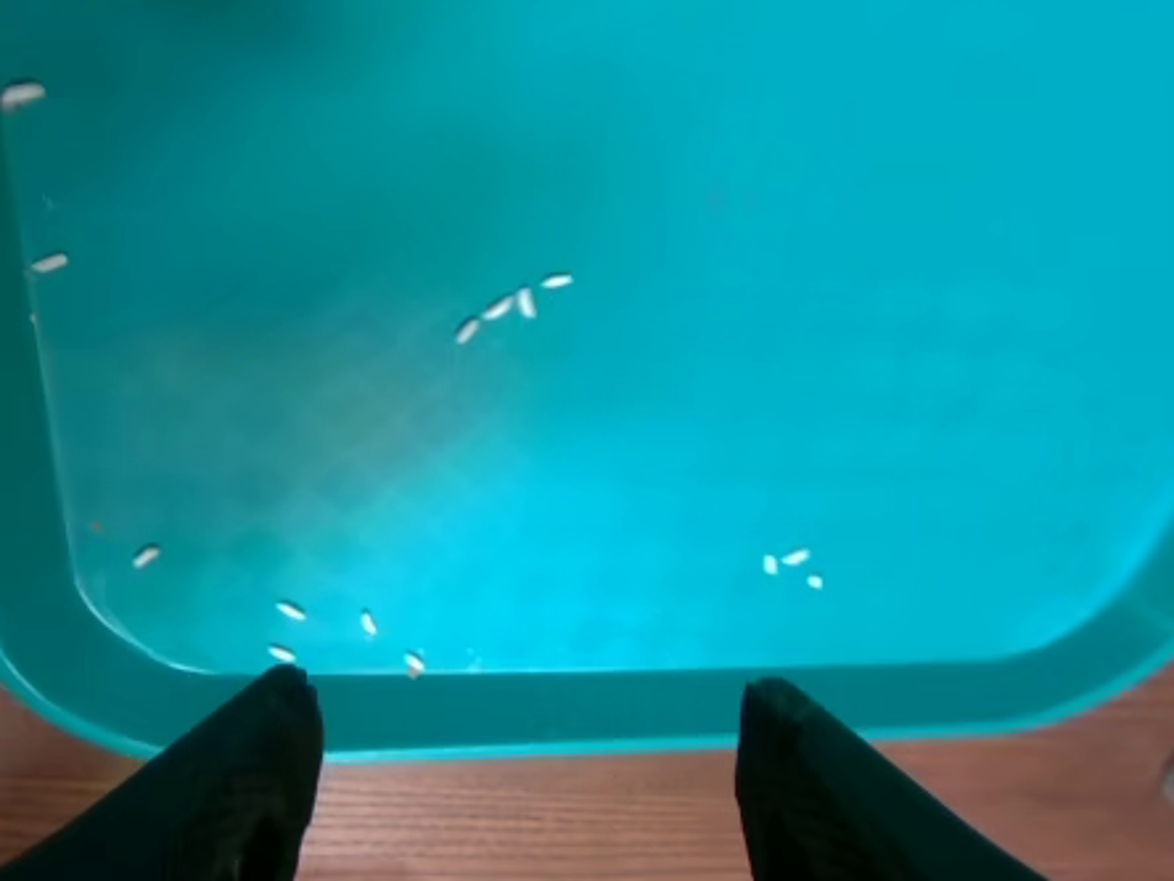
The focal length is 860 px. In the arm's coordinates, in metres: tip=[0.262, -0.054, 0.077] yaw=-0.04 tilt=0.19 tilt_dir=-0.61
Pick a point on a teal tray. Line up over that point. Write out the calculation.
Teal tray: pixel (932, 175)
Where the gripper would land: (458, 353)
Gap right in the image ≈ 0.090 m
Gap up in the image ≈ 0.032 m
Image right, in the arm's axes = (cos(yaw), sin(yaw)) = (cos(-0.04), sin(-0.04)) = (0.999, -0.040)
Image up, in the arm's axes = (-sin(yaw), cos(yaw)) = (0.040, 0.999)
Move = gap right × image right + gap up × image up = 0.090 × (0.999, -0.040) + 0.032 × (0.040, 0.999) = (0.091, 0.028) m
New position = tip + move = (0.262, -0.054) + (0.091, 0.028) = (0.353, -0.026) m
Distance to move = √(0.091² + 0.028²) = 0.095 m
Lined up before the move (within 0.02 m)? 0.095 ≥ 0.02, so no
